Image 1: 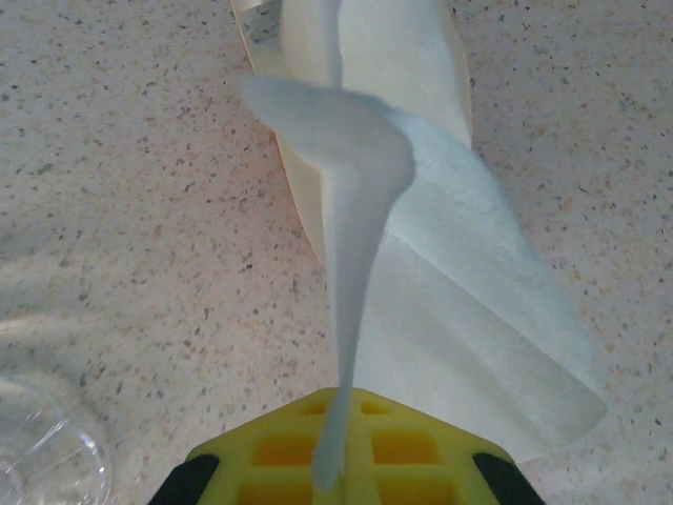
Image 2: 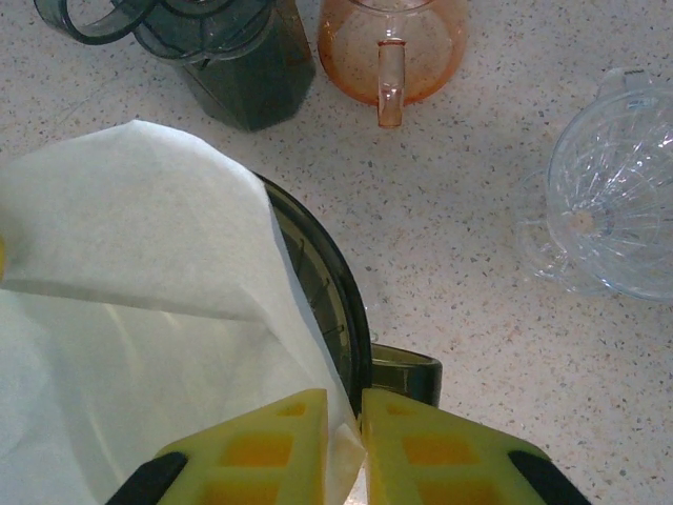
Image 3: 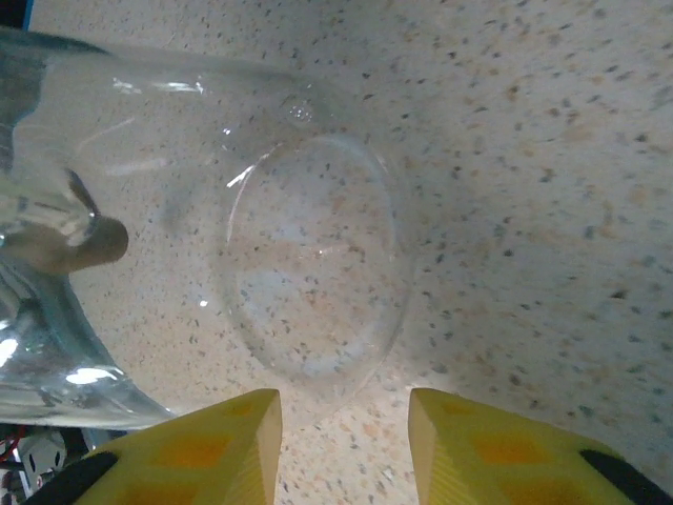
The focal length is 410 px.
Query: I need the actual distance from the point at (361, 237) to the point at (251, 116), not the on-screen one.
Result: 85 mm
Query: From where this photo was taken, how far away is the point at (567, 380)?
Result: 98 mm
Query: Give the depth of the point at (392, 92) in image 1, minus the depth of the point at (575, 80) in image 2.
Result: -98 mm
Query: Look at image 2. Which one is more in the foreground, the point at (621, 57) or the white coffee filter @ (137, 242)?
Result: The white coffee filter @ (137, 242)
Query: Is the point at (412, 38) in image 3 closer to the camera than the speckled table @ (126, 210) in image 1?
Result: Yes
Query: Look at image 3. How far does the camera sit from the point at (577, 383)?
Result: 96 mm
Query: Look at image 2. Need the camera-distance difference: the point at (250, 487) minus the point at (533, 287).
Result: -215 mm
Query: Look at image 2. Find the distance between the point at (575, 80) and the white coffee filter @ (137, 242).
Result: 306 mm
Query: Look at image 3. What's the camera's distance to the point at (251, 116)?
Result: 182 mm
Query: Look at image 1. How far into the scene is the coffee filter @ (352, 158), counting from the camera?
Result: 184 mm
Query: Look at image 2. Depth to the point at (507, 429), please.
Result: 265 mm
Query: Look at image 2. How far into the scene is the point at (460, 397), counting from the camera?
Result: 270 mm
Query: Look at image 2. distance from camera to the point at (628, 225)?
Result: 261 mm
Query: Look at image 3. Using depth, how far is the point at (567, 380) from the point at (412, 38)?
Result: 108 mm
